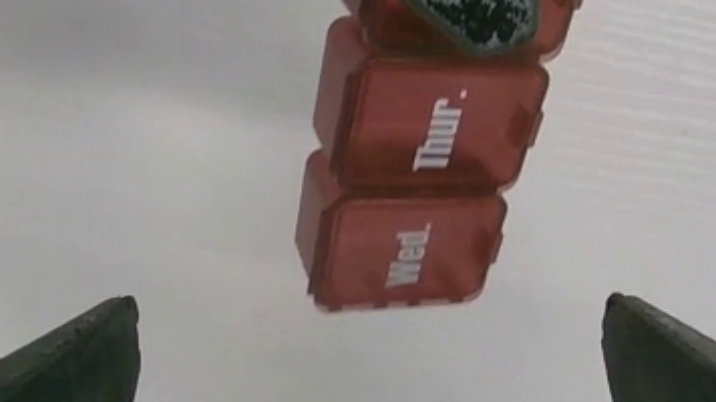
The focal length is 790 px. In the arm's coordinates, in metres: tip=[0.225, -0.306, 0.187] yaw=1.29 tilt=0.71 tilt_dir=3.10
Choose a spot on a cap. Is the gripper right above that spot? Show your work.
Cap: at (377, 248)
Where the gripper would land: (383, 294)
Error right in the image ~ 0.000 m
Error up in the image ~ 0.010 m
Image right, in the arm's axes = (cos(yaw), sin(yaw)) = (cos(1.29), sin(1.29)) = (0.277, 0.961)
Image up, in the arm's axes = (-sin(yaw), cos(yaw)) = (-0.961, 0.277)
Move = error right * image right + error up * image up = 0.000 * (0.277, 0.961) + 0.010 * (-0.961, 0.277) = (-0.010, 0.003) m
Goal = tip + move = (0.225, -0.306) + (-0.010, 0.003) = (0.215, -0.303) m
Length of the move = sqrt((-0.010)**2 + 0.003**2) = 0.010 m
Lined up (within 0.02 m)? 0.010 < 0.02, so yes
